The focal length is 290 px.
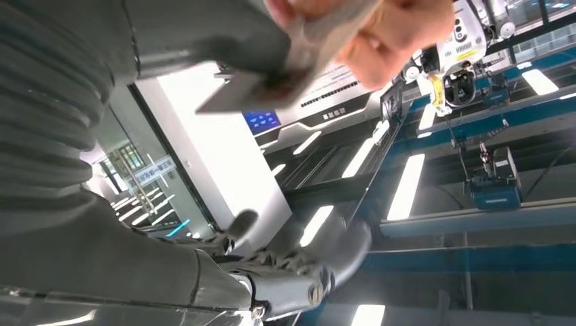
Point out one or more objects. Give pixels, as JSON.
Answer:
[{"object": "card", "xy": [292, 68]}]

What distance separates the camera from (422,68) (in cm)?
166.3
